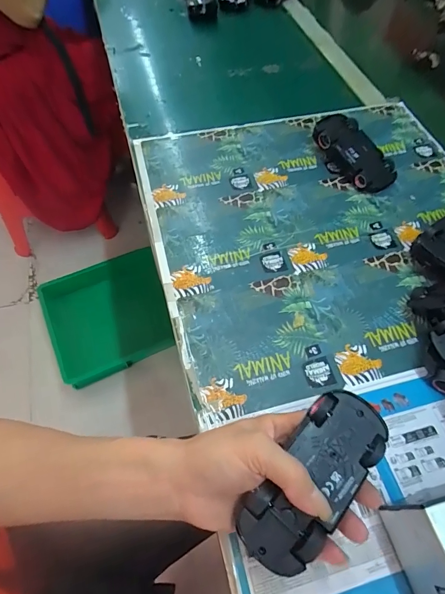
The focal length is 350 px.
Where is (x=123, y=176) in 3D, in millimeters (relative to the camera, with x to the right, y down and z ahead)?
(-358, -438, 1281)

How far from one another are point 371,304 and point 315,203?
0.517ft

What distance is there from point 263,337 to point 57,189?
1128mm

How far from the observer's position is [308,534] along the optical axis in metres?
0.245

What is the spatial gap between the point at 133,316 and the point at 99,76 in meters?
0.728

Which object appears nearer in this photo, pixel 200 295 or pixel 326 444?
pixel 326 444

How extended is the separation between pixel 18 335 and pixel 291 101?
107.2 centimetres

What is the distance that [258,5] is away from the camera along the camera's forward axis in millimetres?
765

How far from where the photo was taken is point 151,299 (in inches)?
49.97

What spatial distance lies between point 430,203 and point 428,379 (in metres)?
0.255

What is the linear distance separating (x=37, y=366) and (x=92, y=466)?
101.1cm

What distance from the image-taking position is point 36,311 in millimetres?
1215

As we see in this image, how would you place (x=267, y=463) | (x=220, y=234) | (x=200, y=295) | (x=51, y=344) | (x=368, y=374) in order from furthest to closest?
1. (x=51, y=344)
2. (x=220, y=234)
3. (x=200, y=295)
4. (x=368, y=374)
5. (x=267, y=463)

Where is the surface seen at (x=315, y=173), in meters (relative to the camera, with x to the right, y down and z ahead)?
(0.132, -0.174, 0.499)

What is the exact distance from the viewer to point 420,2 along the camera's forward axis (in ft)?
2.790

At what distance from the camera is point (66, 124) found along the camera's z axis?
3.550 feet

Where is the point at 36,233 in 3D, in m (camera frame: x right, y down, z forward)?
(-0.682, -0.231, 1.297)

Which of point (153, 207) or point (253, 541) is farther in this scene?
point (153, 207)

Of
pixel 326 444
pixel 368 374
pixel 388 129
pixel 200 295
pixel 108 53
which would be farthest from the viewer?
pixel 108 53

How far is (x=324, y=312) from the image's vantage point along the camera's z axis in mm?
391

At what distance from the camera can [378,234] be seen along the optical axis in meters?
0.450

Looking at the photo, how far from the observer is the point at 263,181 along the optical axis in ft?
1.610

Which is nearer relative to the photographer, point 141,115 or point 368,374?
point 368,374
